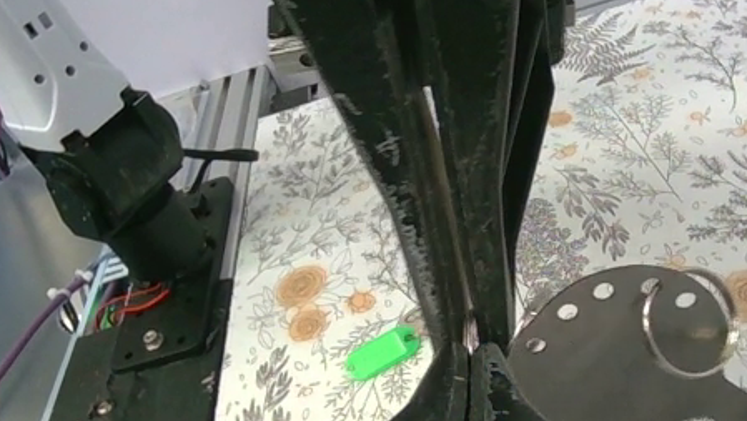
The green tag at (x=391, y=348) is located 12.0 inches from the end effector's fingertips.
